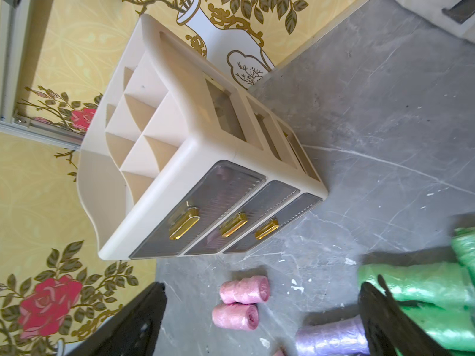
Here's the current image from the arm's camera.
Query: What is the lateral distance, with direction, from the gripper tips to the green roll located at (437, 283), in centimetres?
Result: 18.9 cm right
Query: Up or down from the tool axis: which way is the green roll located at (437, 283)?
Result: down
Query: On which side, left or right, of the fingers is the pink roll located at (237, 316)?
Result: left
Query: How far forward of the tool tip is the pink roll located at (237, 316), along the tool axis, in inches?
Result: 6.2 in
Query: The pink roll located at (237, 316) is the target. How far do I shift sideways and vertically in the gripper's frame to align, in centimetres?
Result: 3.6 cm left, 28.1 cm down
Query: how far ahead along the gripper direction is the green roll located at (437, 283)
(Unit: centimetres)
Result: 8.1 cm
